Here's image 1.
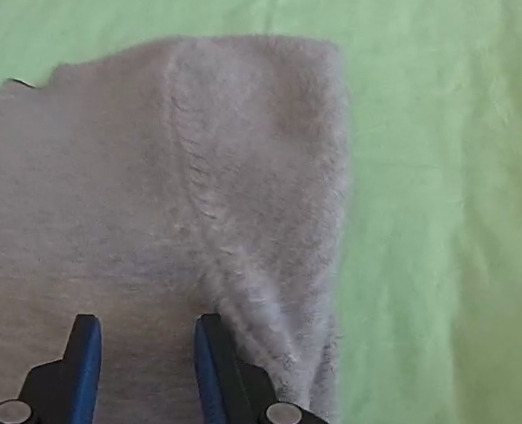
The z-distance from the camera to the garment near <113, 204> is 15.8 cm.
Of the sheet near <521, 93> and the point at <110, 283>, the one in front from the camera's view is the point at <110, 283>.
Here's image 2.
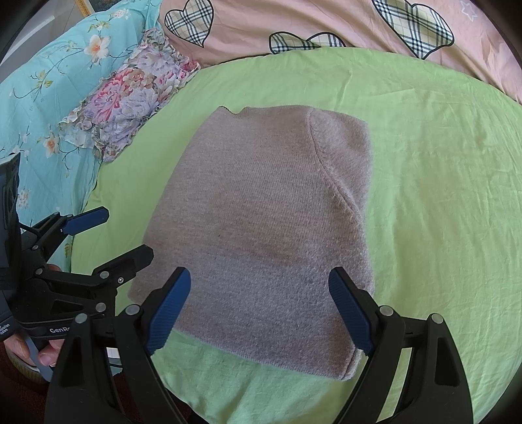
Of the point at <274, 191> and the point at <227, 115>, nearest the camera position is the point at <274, 191>.
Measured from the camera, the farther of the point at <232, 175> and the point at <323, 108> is the point at <323, 108>.
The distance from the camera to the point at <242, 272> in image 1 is 13.1 cm.
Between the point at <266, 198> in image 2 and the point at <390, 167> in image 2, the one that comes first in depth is the point at <266, 198> in image 2.
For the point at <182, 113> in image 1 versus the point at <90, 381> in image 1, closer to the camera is the point at <90, 381> in image 1.
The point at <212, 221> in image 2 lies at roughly 17.0 cm from the camera.
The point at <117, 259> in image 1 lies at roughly 14.3 cm from the camera.
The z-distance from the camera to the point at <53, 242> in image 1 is 15.3 cm.
